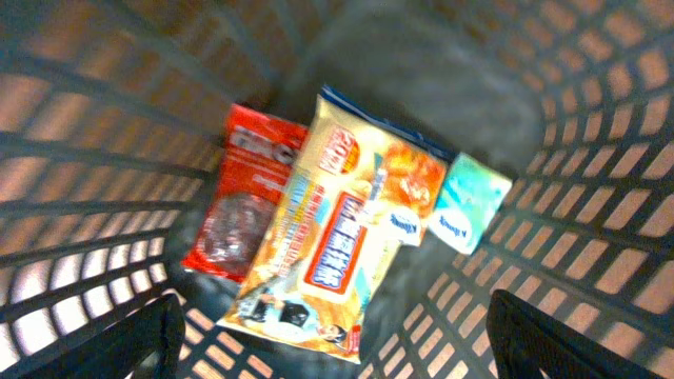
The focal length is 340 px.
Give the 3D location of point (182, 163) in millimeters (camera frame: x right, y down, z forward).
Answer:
(-124, -21, 272)

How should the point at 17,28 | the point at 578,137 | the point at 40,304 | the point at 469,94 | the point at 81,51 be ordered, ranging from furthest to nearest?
the point at 469,94 → the point at 578,137 → the point at 40,304 → the point at 81,51 → the point at 17,28

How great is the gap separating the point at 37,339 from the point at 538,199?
35.6cm

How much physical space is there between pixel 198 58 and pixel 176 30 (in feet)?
0.09

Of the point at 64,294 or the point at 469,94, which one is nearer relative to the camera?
the point at 64,294

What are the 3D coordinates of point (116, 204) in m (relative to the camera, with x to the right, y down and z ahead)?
(-0.152, 0.010, 0.233)

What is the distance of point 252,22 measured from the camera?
22.4 centimetres

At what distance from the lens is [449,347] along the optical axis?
24.4cm

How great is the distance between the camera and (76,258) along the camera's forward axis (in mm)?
230

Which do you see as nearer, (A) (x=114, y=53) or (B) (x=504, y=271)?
(A) (x=114, y=53)

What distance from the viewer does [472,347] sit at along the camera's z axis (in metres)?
0.23

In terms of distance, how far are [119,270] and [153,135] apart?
12.6 cm

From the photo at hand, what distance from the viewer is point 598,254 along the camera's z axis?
0.616ft

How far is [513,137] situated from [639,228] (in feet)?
0.55

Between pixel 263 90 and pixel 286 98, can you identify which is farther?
pixel 286 98

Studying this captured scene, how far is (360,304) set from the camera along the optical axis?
0.30m

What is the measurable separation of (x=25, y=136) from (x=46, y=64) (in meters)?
0.04

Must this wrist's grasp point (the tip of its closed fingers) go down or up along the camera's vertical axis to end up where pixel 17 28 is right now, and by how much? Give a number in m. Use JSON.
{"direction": "up", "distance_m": 0.091}

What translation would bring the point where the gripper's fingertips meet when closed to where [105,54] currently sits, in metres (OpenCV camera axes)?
(-0.104, -0.095, 0.057)

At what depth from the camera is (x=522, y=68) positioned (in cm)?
29.9

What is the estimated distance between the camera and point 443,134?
33.0 cm

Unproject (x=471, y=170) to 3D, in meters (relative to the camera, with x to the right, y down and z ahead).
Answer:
(0.118, -0.018, 0.303)

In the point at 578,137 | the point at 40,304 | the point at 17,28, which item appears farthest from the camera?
the point at 578,137

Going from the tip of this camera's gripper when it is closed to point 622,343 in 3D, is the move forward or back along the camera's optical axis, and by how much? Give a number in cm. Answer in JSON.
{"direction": "forward", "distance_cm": 5.3}

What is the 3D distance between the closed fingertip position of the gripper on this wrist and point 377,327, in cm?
26.1

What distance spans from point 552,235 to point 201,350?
11.33 inches

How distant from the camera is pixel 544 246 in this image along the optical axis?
229mm
